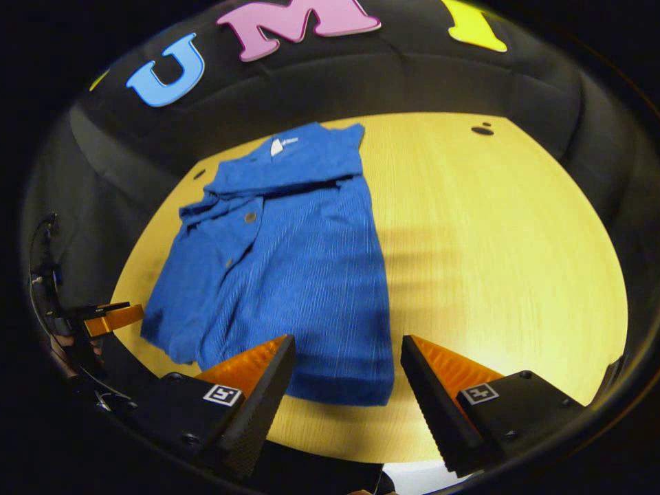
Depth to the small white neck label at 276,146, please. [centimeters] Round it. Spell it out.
Fifty-four centimetres.
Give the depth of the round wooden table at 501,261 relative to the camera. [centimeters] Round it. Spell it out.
Nineteen centimetres.
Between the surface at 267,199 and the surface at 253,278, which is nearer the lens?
The surface at 253,278.
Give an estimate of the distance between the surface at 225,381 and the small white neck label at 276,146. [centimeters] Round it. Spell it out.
Sixty-one centimetres.
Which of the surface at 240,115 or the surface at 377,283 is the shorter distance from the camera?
The surface at 377,283.
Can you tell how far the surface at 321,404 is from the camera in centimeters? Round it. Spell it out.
Sixteen centimetres.
